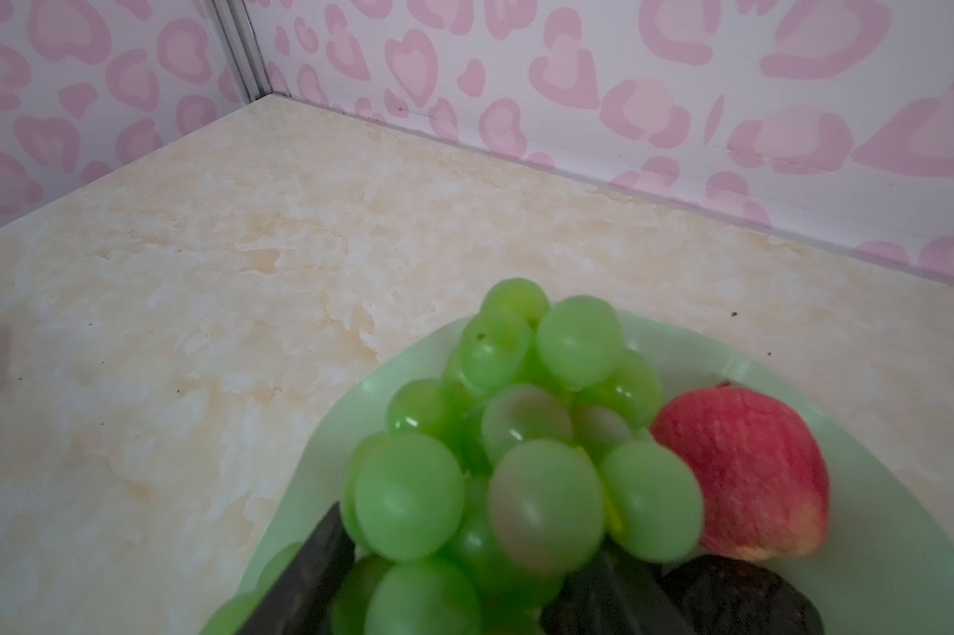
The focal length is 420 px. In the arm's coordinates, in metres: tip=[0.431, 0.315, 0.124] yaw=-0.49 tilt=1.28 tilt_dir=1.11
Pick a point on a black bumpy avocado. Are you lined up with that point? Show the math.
Black bumpy avocado: at (753, 609)
Spot straight below the gripper: (475, 630)
Gap right in the image ≈ 0.089 m
Gap up in the image ≈ -0.005 m (measured parallel to the ground, though from here the point appears above the landing spot)
Image right, in the arm's axes = (cos(yaw), sin(yaw)) = (cos(-0.49), sin(-0.49)) = (0.882, -0.471)
Image up, in the arm's axes = (-sin(yaw), cos(yaw)) = (0.471, 0.882)
Move = gap right × image right + gap up × image up = 0.089 × (0.882, -0.471) + (-0.005) × (0.471, 0.882) = (0.076, -0.046) m
New position = tip + move = (0.431, 0.315) + (0.076, -0.046) = (0.507, 0.269) m
Length of the move = √(0.076² + (-0.046)²) = 0.089 m
Lined up (within 0.02 m)? 0.089 ≥ 0.02, so no
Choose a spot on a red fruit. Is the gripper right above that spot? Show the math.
Red fruit: at (746, 472)
Spot straight below the gripper: (475, 630)
Gap right in the image ≈ 0.093 m
Gap up in the image ≈ 0.026 m
Image right, in the arm's axes = (cos(yaw), sin(yaw)) = (cos(-0.49), sin(-0.49)) = (0.882, -0.471)
Image up, in the arm's axes = (-sin(yaw), cos(yaw)) = (0.471, 0.882)
Move = gap right × image right + gap up × image up = 0.093 × (0.882, -0.471) + 0.026 × (0.471, 0.882) = (0.094, -0.021) m
New position = tip + move = (0.431, 0.315) + (0.094, -0.021) = (0.525, 0.294) m
Length of the move = √(0.094² + (-0.021)²) = 0.096 m
Lined up (within 0.02 m)? 0.096 ≥ 0.02, so no
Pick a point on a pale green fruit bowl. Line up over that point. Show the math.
Pale green fruit bowl: at (903, 556)
Spot straight below the gripper: (475, 630)
Gap right in the image ≈ 0.138 m
Gap up in the image ≈ 0.005 m
Image right, in the arm's axes = (cos(yaw), sin(yaw)) = (cos(-0.49), sin(-0.49)) = (0.882, -0.471)
Image up, in the arm's axes = (-sin(yaw), cos(yaw)) = (0.471, 0.882)
Move = gap right × image right + gap up × image up = 0.138 × (0.882, -0.471) + 0.005 × (0.471, 0.882) = (0.124, -0.061) m
New position = tip + move = (0.431, 0.315) + (0.124, -0.061) = (0.555, 0.254) m
Length of the move = √(0.124² + (-0.061)²) = 0.138 m
Already lined up (within 0.02 m)? 0.138 ≥ 0.02, so no
